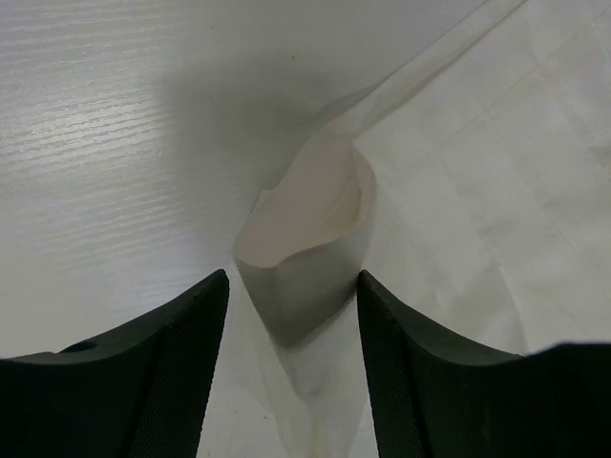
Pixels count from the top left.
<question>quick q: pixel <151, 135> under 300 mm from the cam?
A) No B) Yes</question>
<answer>B) Yes</answer>
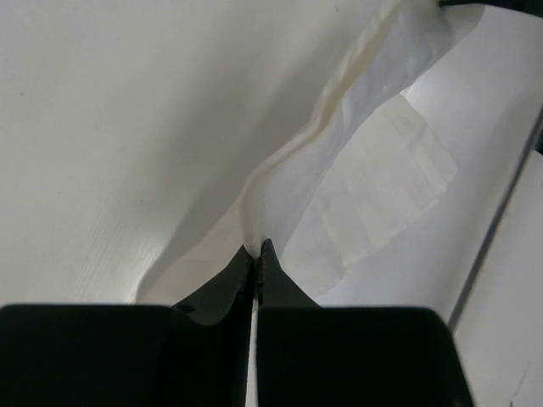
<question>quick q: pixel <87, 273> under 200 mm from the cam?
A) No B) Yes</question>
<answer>A) No</answer>
